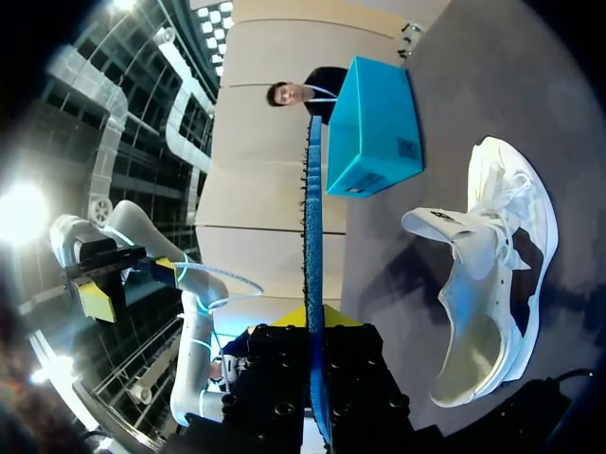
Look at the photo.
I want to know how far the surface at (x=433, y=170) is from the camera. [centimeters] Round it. I'd say 32cm.
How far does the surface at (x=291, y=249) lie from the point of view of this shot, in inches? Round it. Approximately 68in.
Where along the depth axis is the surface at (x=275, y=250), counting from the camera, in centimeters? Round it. It's roughly 172cm from the lens.
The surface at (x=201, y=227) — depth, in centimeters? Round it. 157cm or so.
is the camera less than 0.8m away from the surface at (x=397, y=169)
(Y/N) Y
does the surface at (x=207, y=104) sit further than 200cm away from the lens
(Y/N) Y
